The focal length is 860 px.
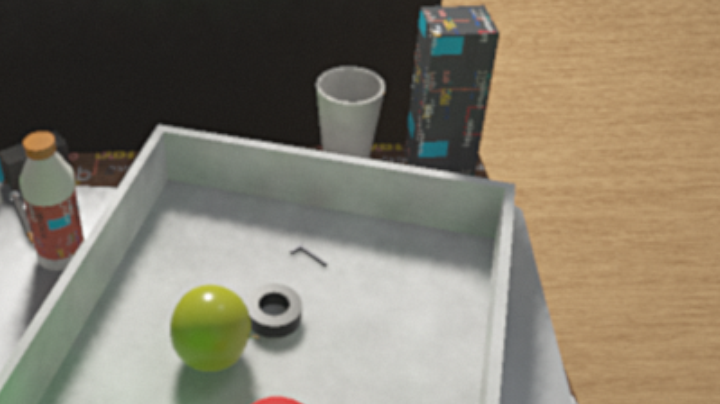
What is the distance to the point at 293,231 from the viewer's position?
95.7 centimetres

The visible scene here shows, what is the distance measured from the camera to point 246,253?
0.926 m

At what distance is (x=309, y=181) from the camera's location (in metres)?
0.970

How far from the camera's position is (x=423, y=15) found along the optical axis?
3.096ft

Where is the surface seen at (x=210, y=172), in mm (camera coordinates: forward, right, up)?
(990, -175, 34)

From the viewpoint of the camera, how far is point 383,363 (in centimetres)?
83.1

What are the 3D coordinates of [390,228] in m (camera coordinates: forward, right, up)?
(0.973, 0.032, -0.028)

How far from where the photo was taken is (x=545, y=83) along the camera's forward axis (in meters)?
2.348

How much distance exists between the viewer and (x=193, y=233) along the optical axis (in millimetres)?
943

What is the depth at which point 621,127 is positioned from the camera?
2.215 meters

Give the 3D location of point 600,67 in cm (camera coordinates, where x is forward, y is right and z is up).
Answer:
(242.3, 64.1, 36.7)

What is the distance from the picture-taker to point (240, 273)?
35.57 inches
